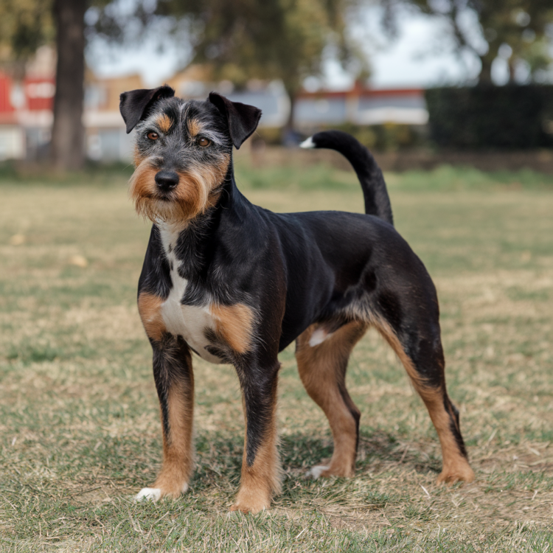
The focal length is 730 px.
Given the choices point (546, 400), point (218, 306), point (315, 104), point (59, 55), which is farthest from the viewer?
point (315, 104)

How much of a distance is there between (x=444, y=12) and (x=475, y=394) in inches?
1265

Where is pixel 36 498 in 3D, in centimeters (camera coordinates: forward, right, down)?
(355, -116, 107)

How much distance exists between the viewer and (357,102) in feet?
220

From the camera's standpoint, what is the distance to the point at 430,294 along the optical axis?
411cm

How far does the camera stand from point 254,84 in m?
68.9

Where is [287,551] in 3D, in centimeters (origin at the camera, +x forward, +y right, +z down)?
(304, 4, 114)

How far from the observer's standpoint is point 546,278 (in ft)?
32.8

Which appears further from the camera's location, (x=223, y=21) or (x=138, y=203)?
(x=223, y=21)

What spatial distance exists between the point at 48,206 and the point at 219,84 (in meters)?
41.8

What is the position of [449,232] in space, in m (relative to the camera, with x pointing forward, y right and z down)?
(14.45, 3.40, -0.86)

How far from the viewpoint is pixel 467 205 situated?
20.4 meters

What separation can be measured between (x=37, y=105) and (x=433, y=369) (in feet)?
251

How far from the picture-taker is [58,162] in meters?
27.1

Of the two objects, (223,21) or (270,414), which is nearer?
(270,414)

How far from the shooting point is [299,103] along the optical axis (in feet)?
228

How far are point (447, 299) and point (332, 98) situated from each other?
61.6m

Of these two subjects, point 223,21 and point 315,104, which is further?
point 315,104

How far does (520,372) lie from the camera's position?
601 cm

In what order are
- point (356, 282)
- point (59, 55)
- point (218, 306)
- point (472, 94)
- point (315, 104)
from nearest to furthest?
point (218, 306) → point (356, 282) → point (59, 55) → point (472, 94) → point (315, 104)

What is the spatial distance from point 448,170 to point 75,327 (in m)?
22.0

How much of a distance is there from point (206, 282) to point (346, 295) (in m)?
0.94

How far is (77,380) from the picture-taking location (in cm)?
562
